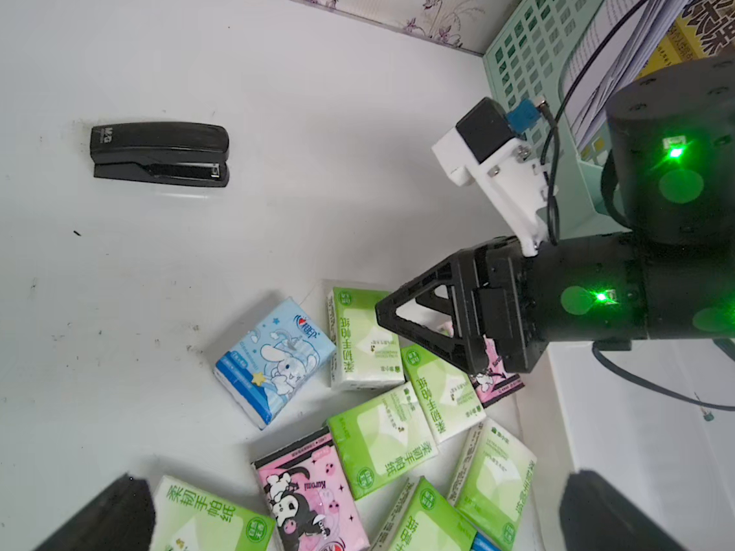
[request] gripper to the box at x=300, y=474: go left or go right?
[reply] left
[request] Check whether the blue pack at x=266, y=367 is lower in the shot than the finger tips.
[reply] No
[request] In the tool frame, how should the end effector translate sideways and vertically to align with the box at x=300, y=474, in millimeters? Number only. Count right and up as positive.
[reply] -38, -163
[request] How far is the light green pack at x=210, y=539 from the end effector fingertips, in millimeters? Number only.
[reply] 207
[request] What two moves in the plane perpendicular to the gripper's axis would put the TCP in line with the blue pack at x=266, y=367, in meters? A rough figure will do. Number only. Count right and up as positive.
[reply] -0.07, -0.12
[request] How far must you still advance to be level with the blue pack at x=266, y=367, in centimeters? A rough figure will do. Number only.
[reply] 18
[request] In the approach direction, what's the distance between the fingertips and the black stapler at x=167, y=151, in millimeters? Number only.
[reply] 275
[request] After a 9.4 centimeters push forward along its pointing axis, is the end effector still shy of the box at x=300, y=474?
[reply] Yes
